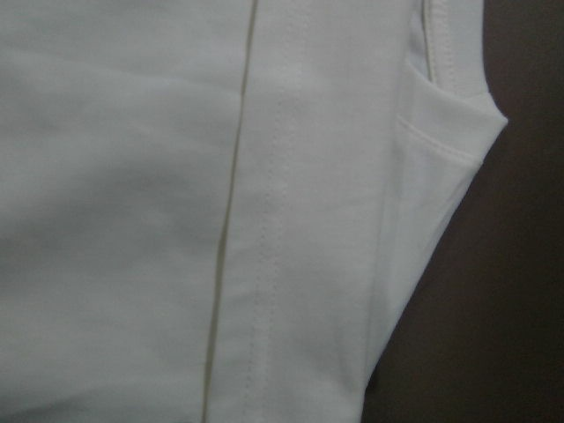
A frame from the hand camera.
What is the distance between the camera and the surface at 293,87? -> 5.9 in
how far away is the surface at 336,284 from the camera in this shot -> 6.1 in
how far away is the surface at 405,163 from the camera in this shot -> 6.5 in
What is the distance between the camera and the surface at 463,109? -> 6.7 in
